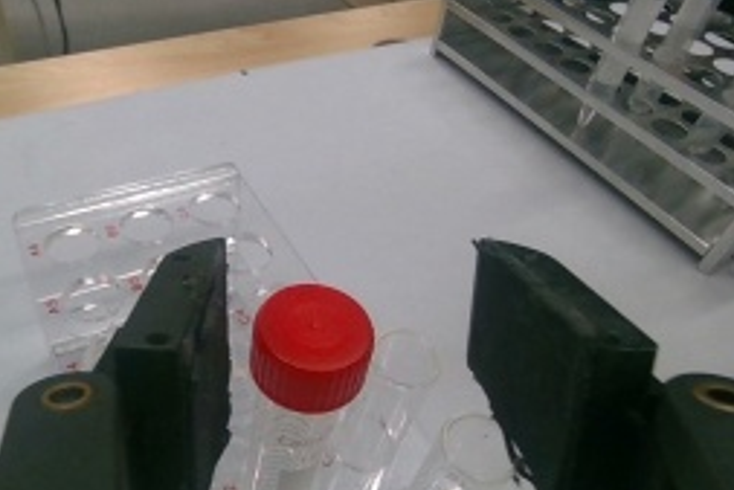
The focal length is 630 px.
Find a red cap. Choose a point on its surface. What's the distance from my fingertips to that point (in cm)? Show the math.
Where the fingertips would meet: at (343, 292), depth ≈ 11.2 cm
Red cap: at (311, 358), depth ≈ 10.2 cm
Ahead = object depth − fingertip depth = 10.2 − 11.2 = -1.0 cm
Right of the fingertips ≈ -0.6 cm
Down from the fingertips ≈ 1.1 cm
Straight-line distance = √(ahead² + right² + down²) = √((-1.0)² + (-0.6)² + 1.1²) = 1.6 cm
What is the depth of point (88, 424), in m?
0.068
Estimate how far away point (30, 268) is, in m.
0.188
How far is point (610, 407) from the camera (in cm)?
7.3
